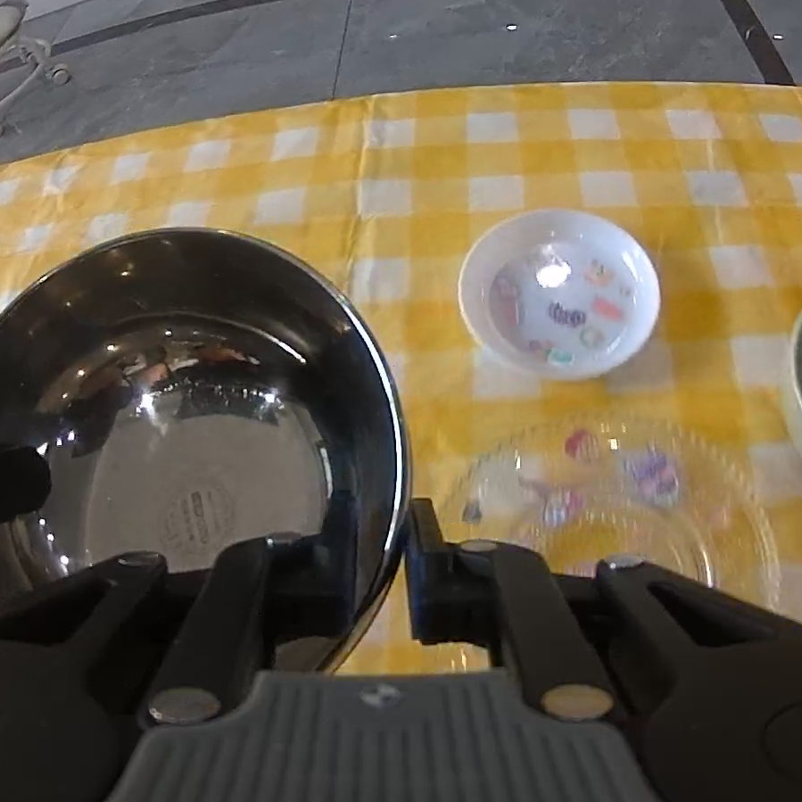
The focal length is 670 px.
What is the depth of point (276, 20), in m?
1.224
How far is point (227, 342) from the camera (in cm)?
16.1
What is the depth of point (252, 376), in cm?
16.1
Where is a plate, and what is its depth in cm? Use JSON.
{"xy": [583, 491], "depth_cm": 27.3}
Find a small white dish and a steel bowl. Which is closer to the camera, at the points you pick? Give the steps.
Small white dish: pixel (559, 294), depth: about 32.5 cm
Steel bowl: pixel (202, 394), depth: about 16.2 cm
Compare the depths: 16.2 < 32.5
Answer: steel bowl
